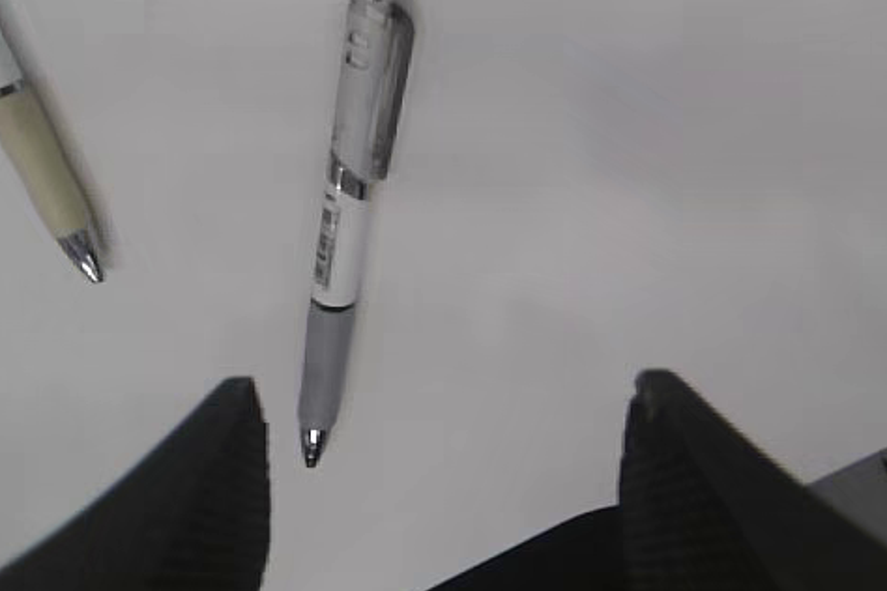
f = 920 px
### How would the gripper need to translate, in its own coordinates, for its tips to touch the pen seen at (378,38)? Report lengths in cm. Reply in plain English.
1.1 cm left, 2.2 cm up and 10.7 cm forward, relative to the hand.

